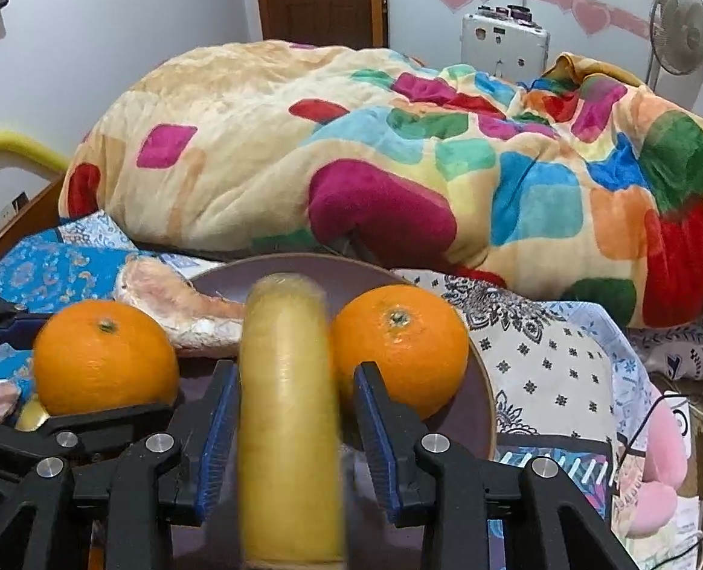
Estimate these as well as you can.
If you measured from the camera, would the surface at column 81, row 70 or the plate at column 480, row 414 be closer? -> plate at column 480, row 414
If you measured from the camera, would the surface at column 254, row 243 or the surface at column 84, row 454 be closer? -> surface at column 84, row 454
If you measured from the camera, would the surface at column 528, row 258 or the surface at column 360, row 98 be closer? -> surface at column 528, row 258
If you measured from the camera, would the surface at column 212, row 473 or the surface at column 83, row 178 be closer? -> surface at column 212, row 473
